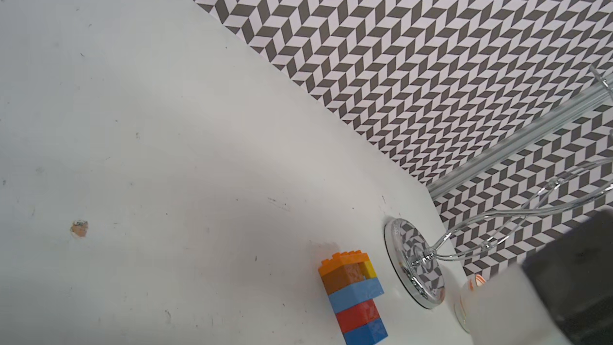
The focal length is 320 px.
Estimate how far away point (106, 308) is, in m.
0.197
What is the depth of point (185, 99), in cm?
35.2
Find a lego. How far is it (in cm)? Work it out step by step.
Pixel: (369, 334)
Edge pixels: (346, 344), (384, 328)
Span in the image = sqrt((384 - 346)**2 + (344 - 328)**2) = 41 px
Real span ~ 4.2 cm
Depth = focal length * real span / span in the image = 320 * 4.2 / 41 = 32.8 cm
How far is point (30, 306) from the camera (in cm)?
17.2
